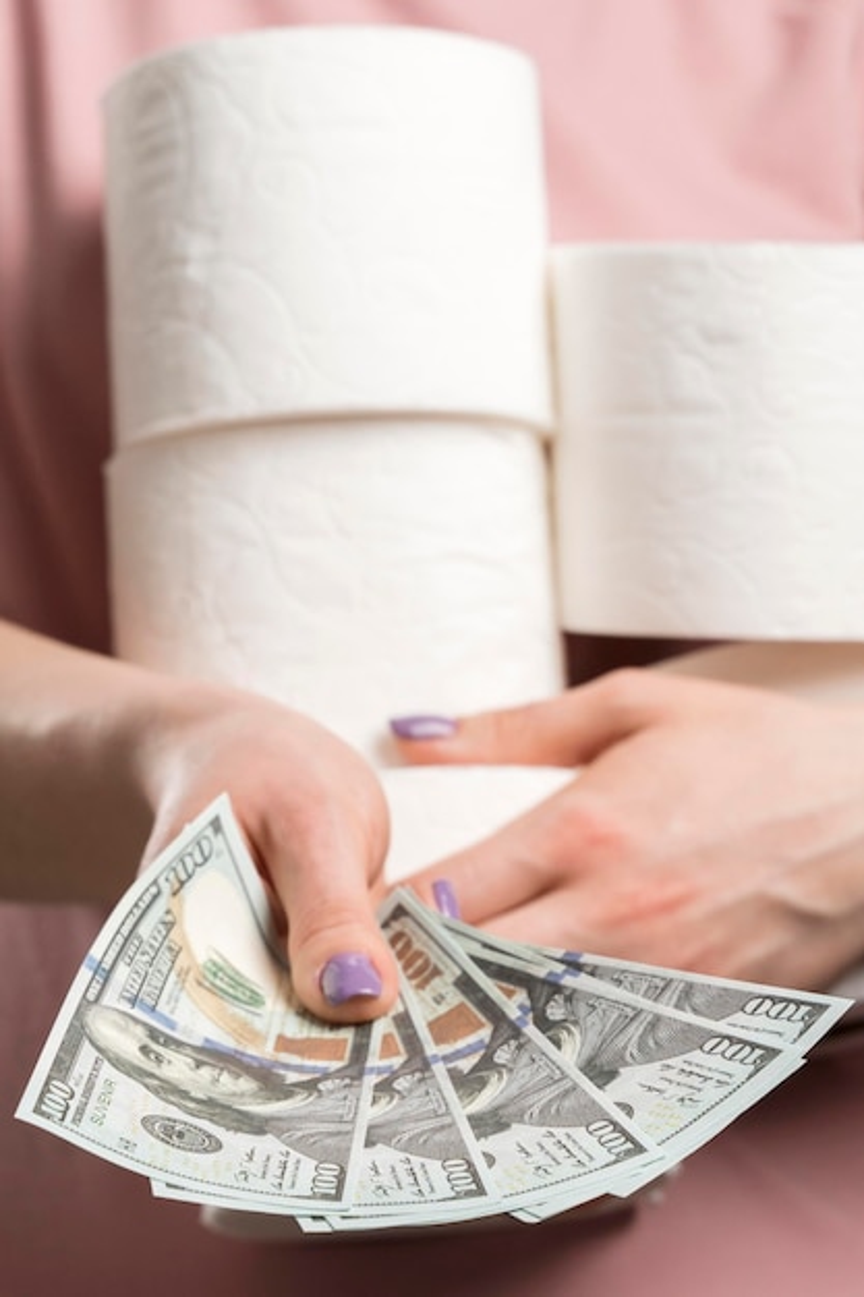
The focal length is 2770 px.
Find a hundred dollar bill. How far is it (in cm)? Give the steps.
Location: (204, 1043)
Edges: (133, 885), (278, 1208)
Size in the image = √((278 − 133)² + (1208 − 885)²) = 354 px
True size ≈ 6.9 cm
Depth = focal length × true size / size in the image = 2770 × 6.9 / 354 = 54.0 cm
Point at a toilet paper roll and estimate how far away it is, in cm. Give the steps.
Location: (342, 568)
Edges: (110, 543), (550, 589)
Size in the image = √((550 − 110)² + (589 − 543)²) = 442 px
True size ≈ 11.0 cm
Depth = focal length × true size / size in the image = 2770 × 11.0 / 442 = 68.9 cm
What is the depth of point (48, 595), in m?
0.793
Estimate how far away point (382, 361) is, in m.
0.682
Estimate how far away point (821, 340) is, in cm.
70.0
